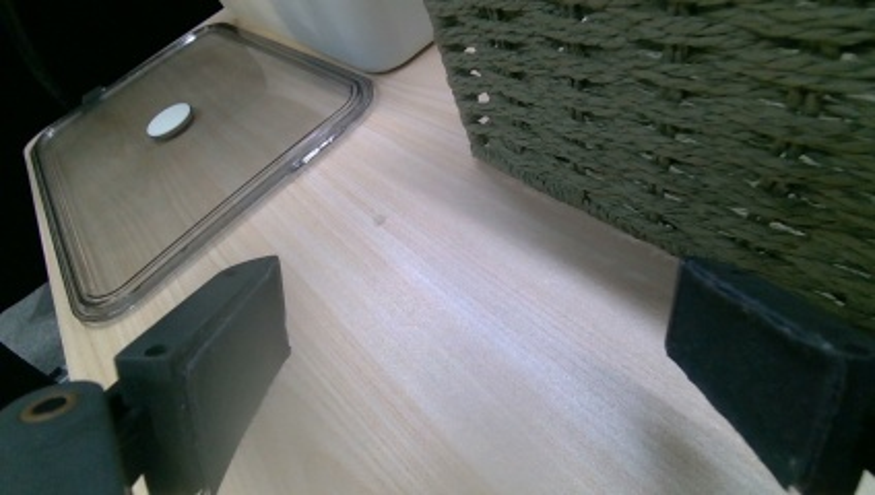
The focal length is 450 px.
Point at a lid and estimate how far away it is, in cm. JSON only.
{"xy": [168, 153], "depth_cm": 30.9}
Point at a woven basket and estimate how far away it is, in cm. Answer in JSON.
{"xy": [679, 112], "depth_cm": 11.0}
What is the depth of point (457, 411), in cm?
14.1
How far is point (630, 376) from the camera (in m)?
0.130
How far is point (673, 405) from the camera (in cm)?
12.2
